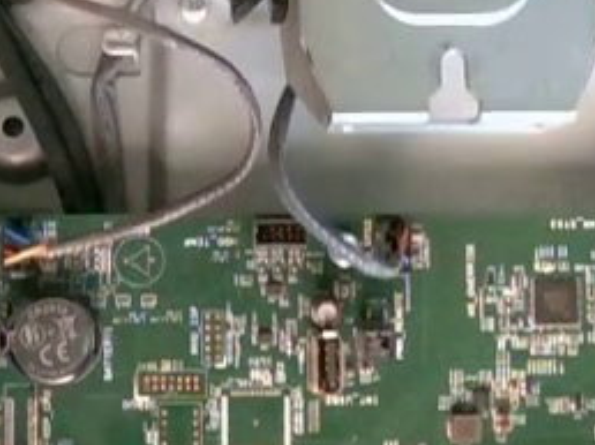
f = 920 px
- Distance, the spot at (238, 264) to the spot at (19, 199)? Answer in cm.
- approx. 6.3 cm
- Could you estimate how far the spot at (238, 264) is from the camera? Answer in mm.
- approx. 224 mm
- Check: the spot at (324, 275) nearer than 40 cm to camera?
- yes
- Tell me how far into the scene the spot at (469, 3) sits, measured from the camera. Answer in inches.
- approx. 5.8 in
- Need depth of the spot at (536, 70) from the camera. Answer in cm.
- approx. 14.7 cm
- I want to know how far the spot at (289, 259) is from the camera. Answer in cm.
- approx. 22.5 cm
